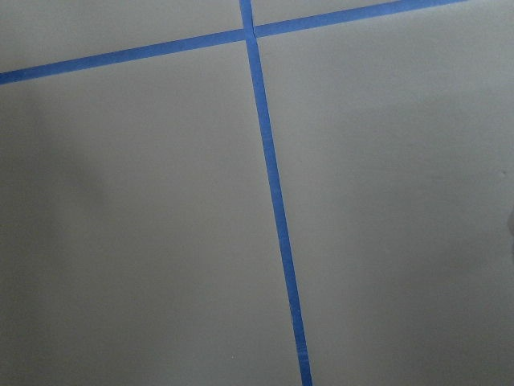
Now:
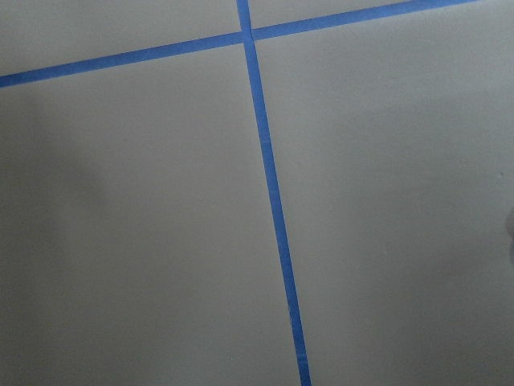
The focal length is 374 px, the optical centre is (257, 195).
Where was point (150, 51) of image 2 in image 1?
[152, 48]
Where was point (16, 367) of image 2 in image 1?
[17, 364]
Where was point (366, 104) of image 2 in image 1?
[369, 102]
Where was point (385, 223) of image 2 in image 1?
[387, 222]
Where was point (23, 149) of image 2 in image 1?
[24, 146]
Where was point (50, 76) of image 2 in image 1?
[51, 73]
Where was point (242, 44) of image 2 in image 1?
[244, 41]
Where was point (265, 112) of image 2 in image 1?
[267, 109]
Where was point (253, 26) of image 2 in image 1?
[255, 24]
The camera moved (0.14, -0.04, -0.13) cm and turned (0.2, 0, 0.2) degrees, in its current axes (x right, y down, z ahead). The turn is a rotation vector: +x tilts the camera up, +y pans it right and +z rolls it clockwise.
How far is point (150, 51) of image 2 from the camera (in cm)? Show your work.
In image 1: (152, 48)
Lens distortion: small
Without the rotation = (152, 48) rotated by (-0.2, 0, -0.2) degrees = (152, 50)
Shift in x = 152 − 150 = 2 px, too small to triangulate
Depth ≈ 32.7 cm
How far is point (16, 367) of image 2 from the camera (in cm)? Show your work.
In image 1: (17, 364)
Lens distortion: small
Without the rotation = (17, 364) rotated by (-0.2, 0, -0.2) degrees = (17, 366)
Shift in x = 17 − 16 = 1 px, too small to triangulate
Depth ≈ 36.1 cm
